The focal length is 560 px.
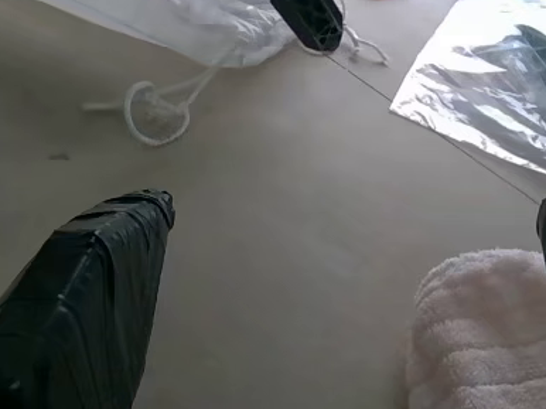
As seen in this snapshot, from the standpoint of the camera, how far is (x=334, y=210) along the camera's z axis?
266 mm

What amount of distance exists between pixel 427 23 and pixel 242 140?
0.814ft

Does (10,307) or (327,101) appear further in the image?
(327,101)

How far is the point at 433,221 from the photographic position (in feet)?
0.914

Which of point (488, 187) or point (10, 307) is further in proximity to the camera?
point (488, 187)

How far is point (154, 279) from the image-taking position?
97 mm

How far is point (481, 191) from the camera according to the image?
30.7 cm

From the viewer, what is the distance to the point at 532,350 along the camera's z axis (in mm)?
182

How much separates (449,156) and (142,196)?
0.259 metres

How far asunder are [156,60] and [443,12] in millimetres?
285

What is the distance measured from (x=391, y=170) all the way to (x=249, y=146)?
78 millimetres

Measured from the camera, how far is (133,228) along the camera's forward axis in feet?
0.286

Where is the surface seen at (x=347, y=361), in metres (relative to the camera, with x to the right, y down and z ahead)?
(0.027, 0.058, 0.209)

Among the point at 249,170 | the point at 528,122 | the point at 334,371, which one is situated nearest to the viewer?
the point at 334,371

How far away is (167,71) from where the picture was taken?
12.15 inches

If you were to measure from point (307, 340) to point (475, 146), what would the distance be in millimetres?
188

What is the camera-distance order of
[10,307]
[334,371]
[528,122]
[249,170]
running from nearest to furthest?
[10,307], [334,371], [249,170], [528,122]

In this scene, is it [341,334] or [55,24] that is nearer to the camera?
[341,334]

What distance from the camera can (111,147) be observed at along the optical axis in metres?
0.258

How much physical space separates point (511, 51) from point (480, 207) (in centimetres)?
17.4

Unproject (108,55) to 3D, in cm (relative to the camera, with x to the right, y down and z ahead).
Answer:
(-9.0, -8.1, 30.3)

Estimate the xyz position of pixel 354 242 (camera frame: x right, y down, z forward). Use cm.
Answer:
(3.7, 1.7, 25.4)

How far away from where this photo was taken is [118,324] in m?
0.077
